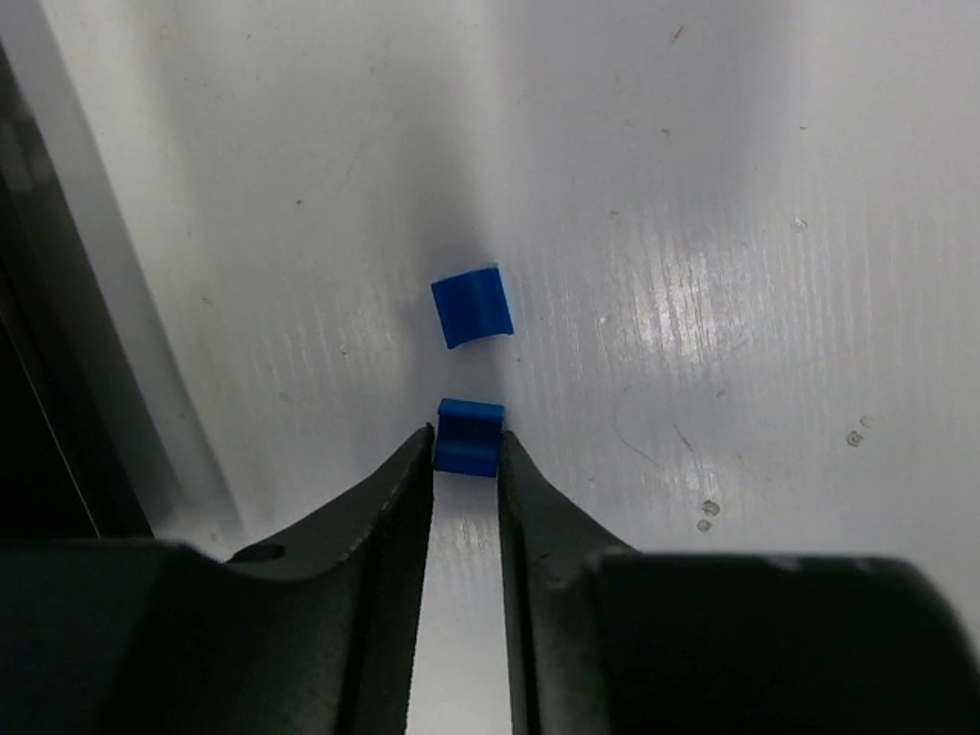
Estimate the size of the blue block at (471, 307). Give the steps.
Actual span ≈ 1.6 cm
Edge pixels: (440, 315), (504, 299)
Span in the image = √((504 - 440)² + (315 - 299)²) = 66 px
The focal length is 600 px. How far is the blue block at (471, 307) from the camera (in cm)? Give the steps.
Distance from the camera = focal length × actual span / span in the image = 600 × 1.6 / 66 = 14.5 cm
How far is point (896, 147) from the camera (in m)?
0.132
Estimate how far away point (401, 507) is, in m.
0.121
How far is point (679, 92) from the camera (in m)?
0.131
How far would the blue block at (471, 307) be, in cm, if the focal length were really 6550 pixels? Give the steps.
Distance from the camera = focal length × actual span / span in the image = 6550 × 1.6 / 66 = 158.8 cm
